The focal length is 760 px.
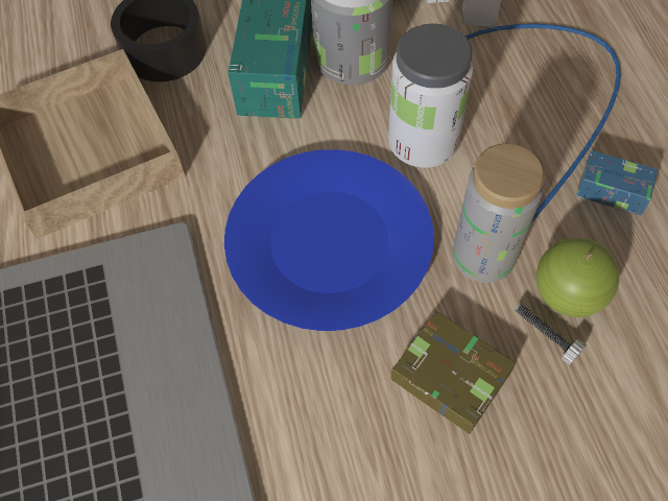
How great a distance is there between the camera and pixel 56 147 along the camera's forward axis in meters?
0.809

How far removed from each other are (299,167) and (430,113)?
15.1cm

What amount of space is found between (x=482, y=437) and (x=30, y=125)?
22.41 inches

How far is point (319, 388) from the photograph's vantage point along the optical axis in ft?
2.214

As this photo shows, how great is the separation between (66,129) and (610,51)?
2.008 feet

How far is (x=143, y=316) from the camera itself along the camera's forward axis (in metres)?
0.701

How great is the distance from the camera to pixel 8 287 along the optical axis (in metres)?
0.719

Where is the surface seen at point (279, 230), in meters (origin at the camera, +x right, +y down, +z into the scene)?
(-0.054, -0.020, 0.751)

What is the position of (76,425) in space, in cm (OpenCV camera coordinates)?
(-21.9, 14.9, 65.2)

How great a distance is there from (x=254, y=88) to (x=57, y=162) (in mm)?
219

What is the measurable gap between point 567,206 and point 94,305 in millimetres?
471

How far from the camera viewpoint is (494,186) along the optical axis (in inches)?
23.57

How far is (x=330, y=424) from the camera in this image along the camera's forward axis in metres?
0.659

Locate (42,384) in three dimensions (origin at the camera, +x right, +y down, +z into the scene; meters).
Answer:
(-0.255, 0.117, 0.671)

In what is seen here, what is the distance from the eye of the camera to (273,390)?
675 mm

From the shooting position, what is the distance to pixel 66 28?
2.942ft

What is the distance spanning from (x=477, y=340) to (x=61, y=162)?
1.529 ft

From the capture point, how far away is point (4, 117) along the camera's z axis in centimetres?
81.7
